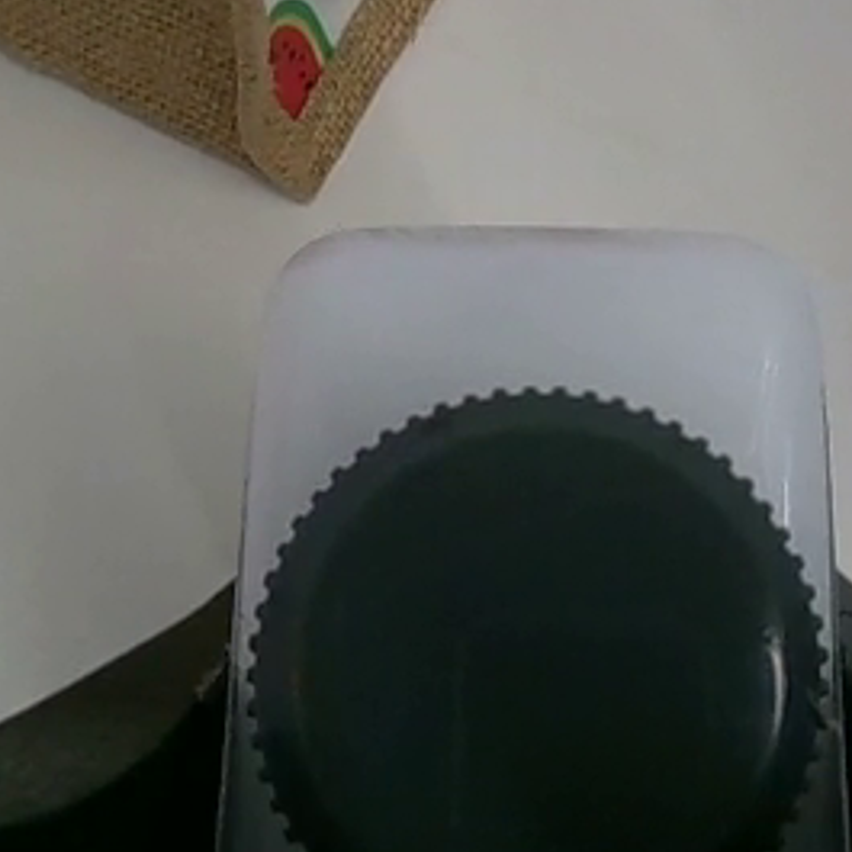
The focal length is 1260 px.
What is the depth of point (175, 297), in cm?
25.6
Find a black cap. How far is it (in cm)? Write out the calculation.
Location: (535, 705)
Edges: (252, 683), (824, 683)
Apparent span = 824 - 252 = 572 px
Real span: about 3.8 cm
Distance = focal length * real span / apparent span = 1260 * 3.8 / 572 = 8.4 cm
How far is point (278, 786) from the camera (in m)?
0.081
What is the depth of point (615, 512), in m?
0.083
